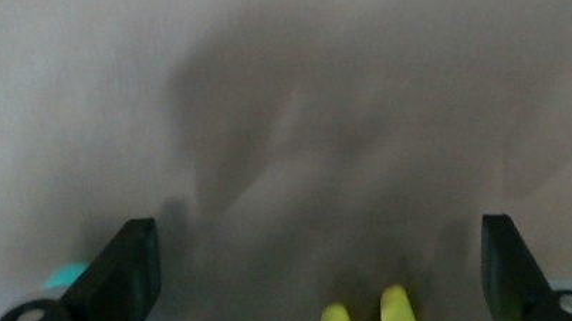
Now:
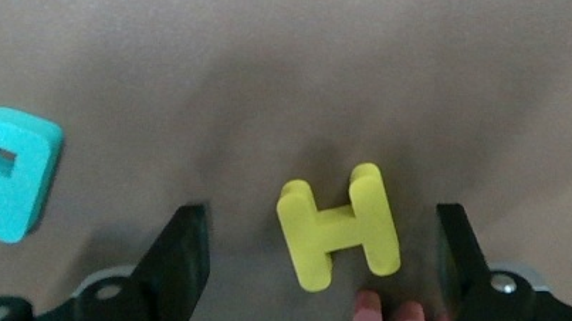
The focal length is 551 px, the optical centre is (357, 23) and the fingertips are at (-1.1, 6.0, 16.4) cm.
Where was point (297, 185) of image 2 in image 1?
[336, 314]
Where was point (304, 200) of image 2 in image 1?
out of view
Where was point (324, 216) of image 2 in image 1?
out of view
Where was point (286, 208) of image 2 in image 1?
out of view
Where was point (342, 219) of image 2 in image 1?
out of view
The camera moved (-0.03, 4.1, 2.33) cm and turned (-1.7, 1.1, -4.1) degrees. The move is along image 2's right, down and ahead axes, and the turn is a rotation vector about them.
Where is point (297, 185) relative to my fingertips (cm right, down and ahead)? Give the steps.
Same point in image 1: (336, 314)
Lens distortion: small
With the camera's turn undone = (336, 314) rotated by (1.7, -1.1, 4.1) degrees = (306, 291)
Parallax in y = 291 - 185 = 106 px
Pixels from centre = 291 - 23 = 268 px
Depth = (focal length * move down - pixels from centre * move ahead) / parallax = (551 * 4.1 - 268 * 2.33) / 106 = (2259.1 - 624.44) / 106 = 1634.66 / 106 = 15.4 cm
Right of the camera = (x - centre x) * depth / focal length = (297 - 357) * 15.4 / 551 = -1.7 cm
Down from the camera = (y - centre y) * depth / focal length = (185 - 23) * 15.4 / 551 = 4.5 cm
Offset = (right, down, depth) - fingertips = (-1.7, 4.5, 15.4) - (-1.1, 6.0, 16.4) = (-0.6, -1.5, -1.0) cm
Between the fingers? maybe
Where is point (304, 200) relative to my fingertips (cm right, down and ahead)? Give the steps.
Same point in image 1: out of view, so can't triangulate
Depth by eye ~ 14.7 cm
Right of the camera = (x - centre x) * depth / focal length = (304 - 357) * 14.7 / 551 = -1.4 cm
Down from the camera = (y - centre y) * depth / focal length = (200 - 23) * 14.7 / 551 = 4.7 cm
Offset = (right, down, depth) - fingertips = (-1.4, 4.7, 14.7) - (-1.1, 6.0, 16.4) = (-0.3, -1.3, -1.7) cm
Between the fingers? maybe
